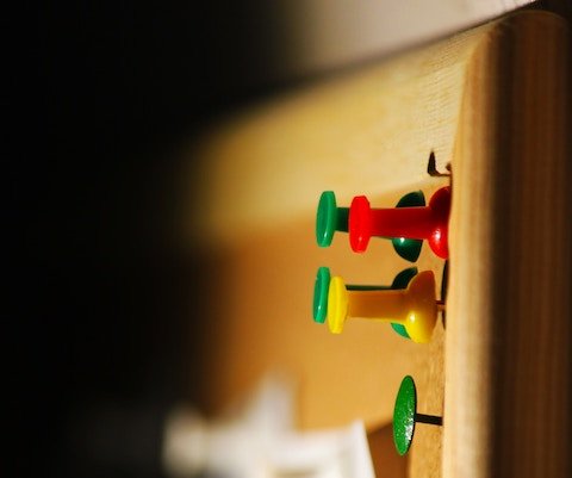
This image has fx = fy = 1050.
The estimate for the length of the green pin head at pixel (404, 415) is 1 cm.
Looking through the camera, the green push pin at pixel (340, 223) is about 14 cm away.
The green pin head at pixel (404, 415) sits 13 cm from the camera.
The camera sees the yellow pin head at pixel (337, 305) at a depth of 14 cm.
